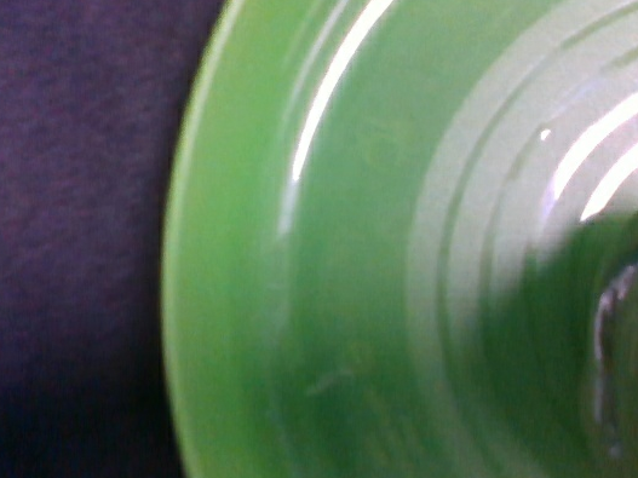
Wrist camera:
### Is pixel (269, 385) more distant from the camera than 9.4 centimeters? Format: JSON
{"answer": true}

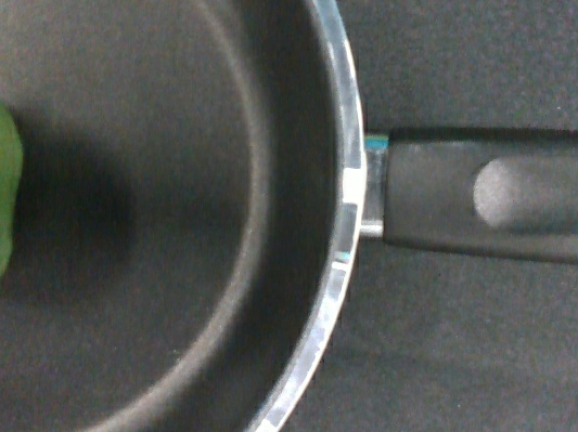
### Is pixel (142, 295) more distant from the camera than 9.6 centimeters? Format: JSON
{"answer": true}

